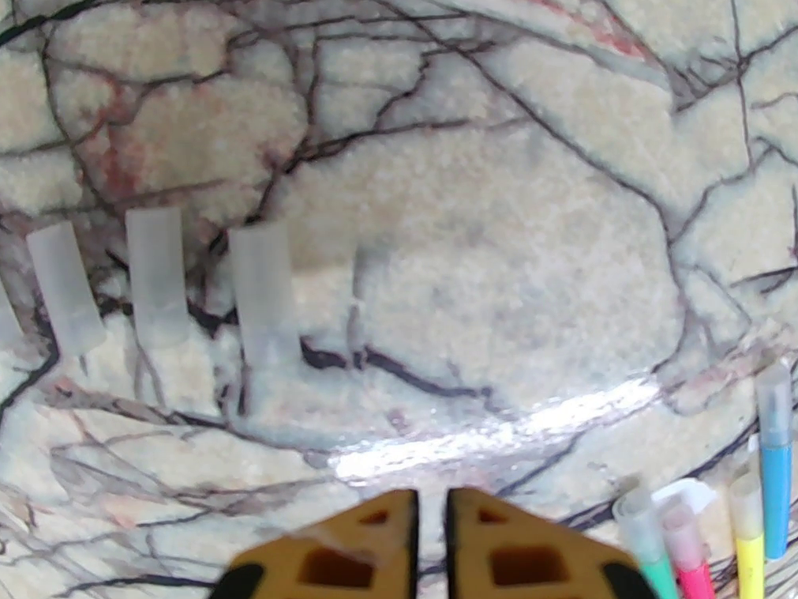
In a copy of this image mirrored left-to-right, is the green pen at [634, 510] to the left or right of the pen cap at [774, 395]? Right
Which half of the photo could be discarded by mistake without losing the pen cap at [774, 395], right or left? Left
